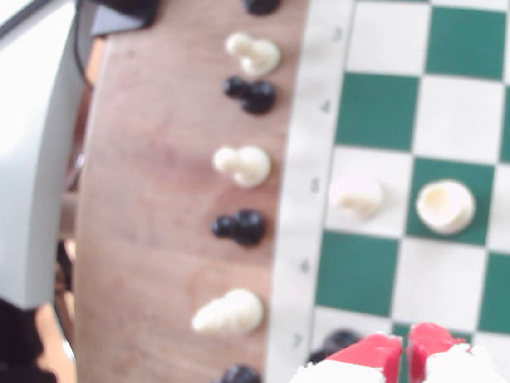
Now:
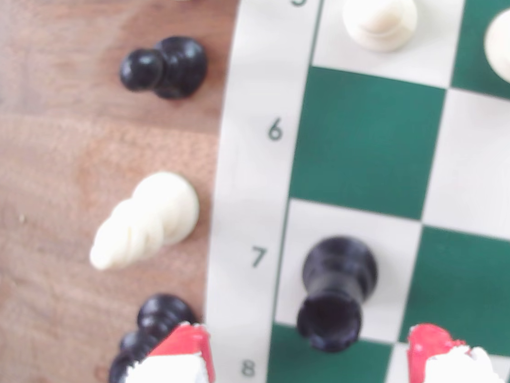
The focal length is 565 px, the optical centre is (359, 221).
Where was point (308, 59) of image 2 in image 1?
[322, 223]
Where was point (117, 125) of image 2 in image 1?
[214, 260]
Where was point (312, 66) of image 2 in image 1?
[325, 227]
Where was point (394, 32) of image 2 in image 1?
[362, 206]
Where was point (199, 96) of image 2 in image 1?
[261, 245]
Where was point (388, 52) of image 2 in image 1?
[367, 218]
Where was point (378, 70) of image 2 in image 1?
[361, 228]
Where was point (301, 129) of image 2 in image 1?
[320, 265]
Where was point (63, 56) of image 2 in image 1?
[178, 214]
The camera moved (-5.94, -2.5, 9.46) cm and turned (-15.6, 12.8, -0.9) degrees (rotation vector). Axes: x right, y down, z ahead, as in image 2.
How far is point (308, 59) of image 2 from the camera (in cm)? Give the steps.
In image 1: (322, 223)
Lens distortion: too large to triangulate
Estimated depth ~ 14.5 cm
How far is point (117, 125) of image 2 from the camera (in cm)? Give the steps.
In image 1: (214, 260)
Lens distortion: too large to triangulate
Estimated depth ~ 15.3 cm
